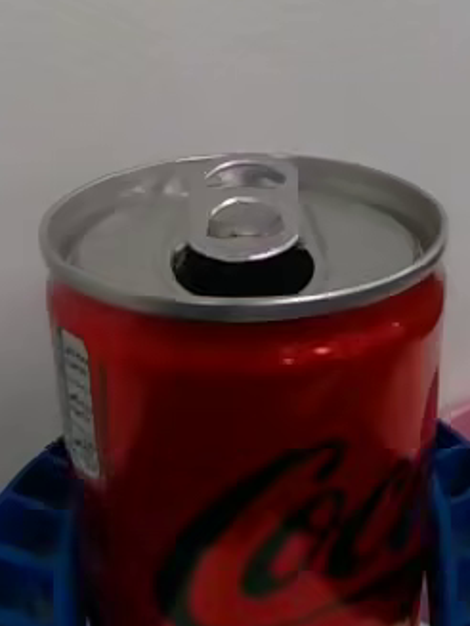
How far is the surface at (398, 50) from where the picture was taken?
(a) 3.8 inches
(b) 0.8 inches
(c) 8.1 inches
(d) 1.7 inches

c

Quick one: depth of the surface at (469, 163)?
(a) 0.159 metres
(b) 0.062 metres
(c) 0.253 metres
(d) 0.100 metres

c

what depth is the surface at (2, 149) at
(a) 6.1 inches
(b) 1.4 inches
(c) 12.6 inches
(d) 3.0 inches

a

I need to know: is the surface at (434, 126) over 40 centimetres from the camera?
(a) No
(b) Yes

a

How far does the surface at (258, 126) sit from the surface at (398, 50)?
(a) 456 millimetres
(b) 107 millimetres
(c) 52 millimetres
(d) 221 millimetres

c

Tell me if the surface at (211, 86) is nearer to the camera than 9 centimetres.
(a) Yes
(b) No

b

